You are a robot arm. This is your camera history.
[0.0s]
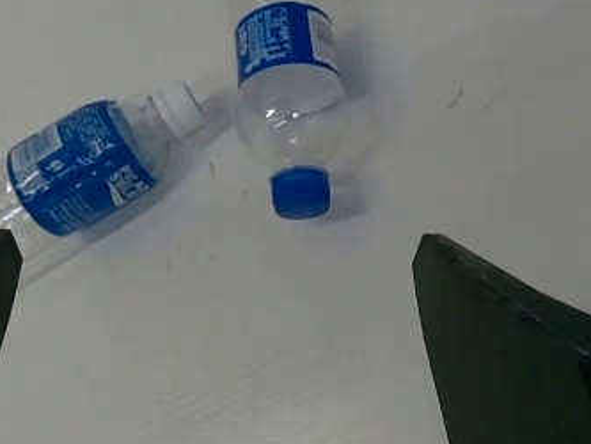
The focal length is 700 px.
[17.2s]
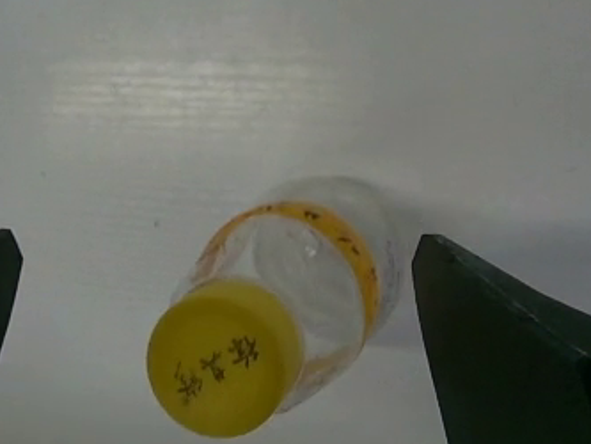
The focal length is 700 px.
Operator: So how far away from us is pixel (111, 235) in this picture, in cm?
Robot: 30.9 cm
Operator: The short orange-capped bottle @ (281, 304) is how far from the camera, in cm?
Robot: 17.0 cm
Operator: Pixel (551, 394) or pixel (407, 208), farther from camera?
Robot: Pixel (407, 208)
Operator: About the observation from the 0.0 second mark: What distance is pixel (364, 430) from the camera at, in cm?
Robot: 35.1 cm
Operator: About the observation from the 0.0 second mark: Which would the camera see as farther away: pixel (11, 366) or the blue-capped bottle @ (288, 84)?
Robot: Pixel (11, 366)
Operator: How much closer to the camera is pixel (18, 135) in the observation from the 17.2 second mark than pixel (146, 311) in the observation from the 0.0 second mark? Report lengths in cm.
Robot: 9.7 cm
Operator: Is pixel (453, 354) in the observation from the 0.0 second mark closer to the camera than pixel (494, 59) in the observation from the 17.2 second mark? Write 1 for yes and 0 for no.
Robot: 1
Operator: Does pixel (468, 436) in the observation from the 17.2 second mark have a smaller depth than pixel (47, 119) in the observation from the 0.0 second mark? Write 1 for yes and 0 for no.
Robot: 1
